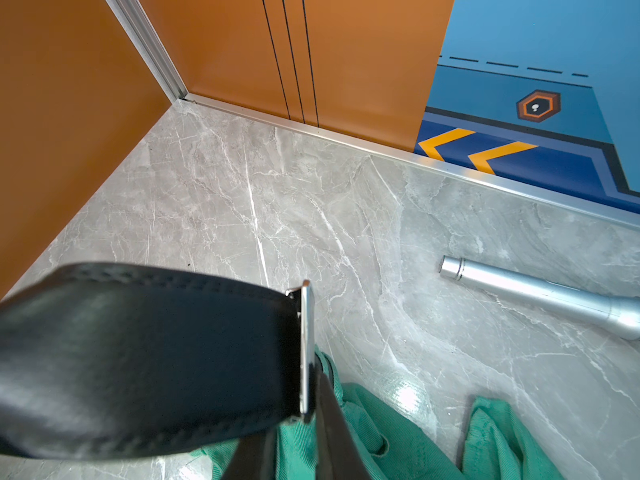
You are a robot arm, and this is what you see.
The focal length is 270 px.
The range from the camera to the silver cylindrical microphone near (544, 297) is 35.7 cm.
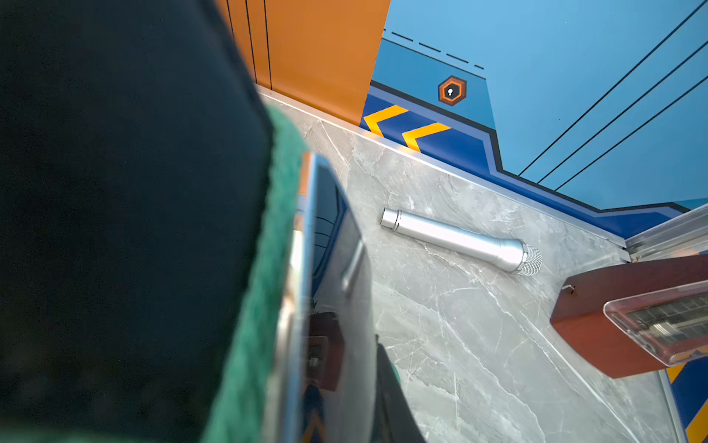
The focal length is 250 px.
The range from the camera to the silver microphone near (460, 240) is 36.3 cm.
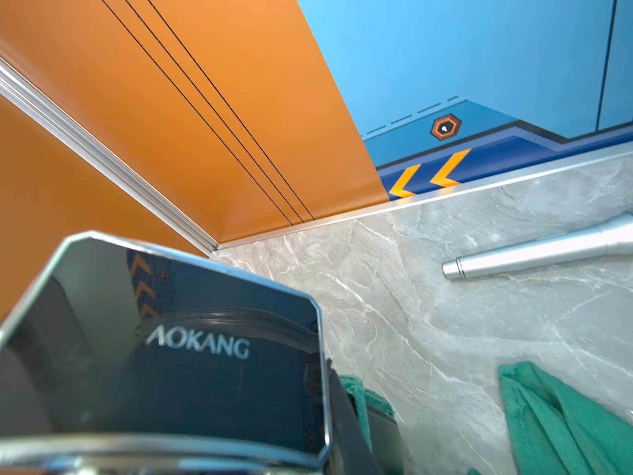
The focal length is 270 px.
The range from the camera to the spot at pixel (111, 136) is 60.6 cm.
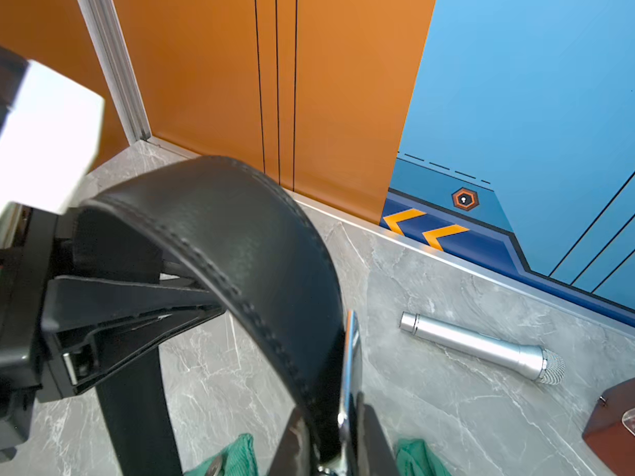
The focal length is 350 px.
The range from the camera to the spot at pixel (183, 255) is 7.3 cm.
